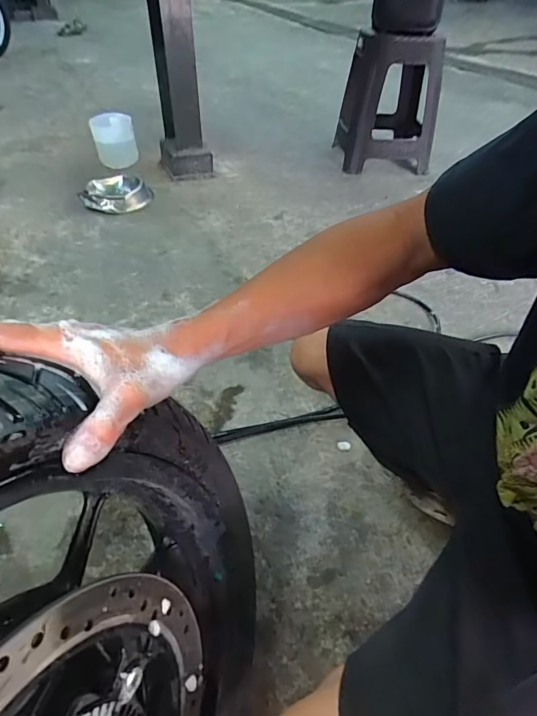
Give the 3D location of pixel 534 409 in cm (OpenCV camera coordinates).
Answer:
(21.1, 4.1, 35.1)

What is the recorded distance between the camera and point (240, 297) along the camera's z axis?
1.145 ft

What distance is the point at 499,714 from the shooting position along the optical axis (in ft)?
1.114

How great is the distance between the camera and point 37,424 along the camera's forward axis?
242 mm

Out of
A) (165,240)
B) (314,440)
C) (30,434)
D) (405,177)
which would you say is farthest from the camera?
(405,177)

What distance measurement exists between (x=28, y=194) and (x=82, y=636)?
1.650 metres

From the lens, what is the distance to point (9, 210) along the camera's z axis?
1.472m

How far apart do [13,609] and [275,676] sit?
0.402m

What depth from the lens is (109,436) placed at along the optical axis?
0.266 metres

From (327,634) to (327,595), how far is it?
0.162 ft

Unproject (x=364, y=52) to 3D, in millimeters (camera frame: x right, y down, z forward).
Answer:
(342, -1083, 1573)

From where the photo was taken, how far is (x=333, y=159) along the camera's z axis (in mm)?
1820

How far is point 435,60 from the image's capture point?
146.0 centimetres

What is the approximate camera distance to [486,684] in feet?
1.147

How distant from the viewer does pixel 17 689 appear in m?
0.235

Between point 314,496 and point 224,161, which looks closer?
point 314,496

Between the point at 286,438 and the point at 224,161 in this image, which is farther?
the point at 224,161

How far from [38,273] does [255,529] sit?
3.093 feet

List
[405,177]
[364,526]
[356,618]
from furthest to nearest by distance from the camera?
1. [405,177]
2. [364,526]
3. [356,618]

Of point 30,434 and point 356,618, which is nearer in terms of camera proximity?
point 30,434

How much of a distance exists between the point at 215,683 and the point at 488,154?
1.795ft

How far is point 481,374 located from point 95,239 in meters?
1.172

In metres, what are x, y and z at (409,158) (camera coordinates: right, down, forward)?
(0.546, -0.772, 1.716)
